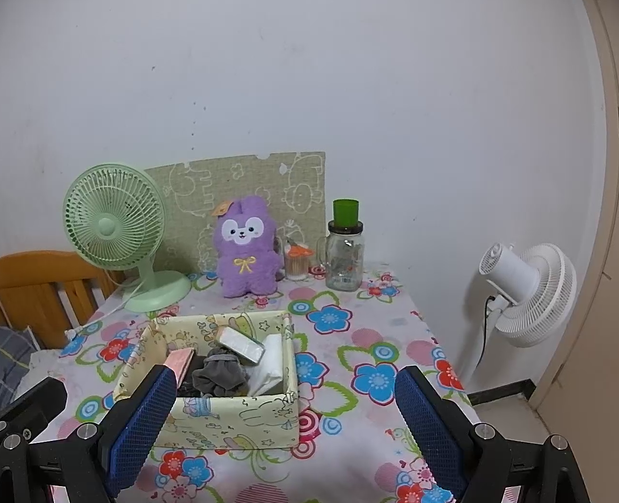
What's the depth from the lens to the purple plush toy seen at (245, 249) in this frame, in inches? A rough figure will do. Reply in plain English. The depth of the purple plush toy seen at (245, 249) is 24 inches.
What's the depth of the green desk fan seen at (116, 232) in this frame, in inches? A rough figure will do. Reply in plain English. The depth of the green desk fan seen at (116, 232) is 18 inches.
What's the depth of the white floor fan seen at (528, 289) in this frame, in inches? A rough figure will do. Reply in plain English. The depth of the white floor fan seen at (528, 289) is 23 inches.
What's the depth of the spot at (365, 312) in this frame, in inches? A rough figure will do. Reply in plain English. The depth of the spot at (365, 312) is 22 inches.
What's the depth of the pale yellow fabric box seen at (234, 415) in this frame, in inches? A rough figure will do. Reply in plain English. The depth of the pale yellow fabric box seen at (234, 415) is 10 inches.
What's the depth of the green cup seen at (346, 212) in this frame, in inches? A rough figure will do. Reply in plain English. The depth of the green cup seen at (346, 212) is 23 inches.
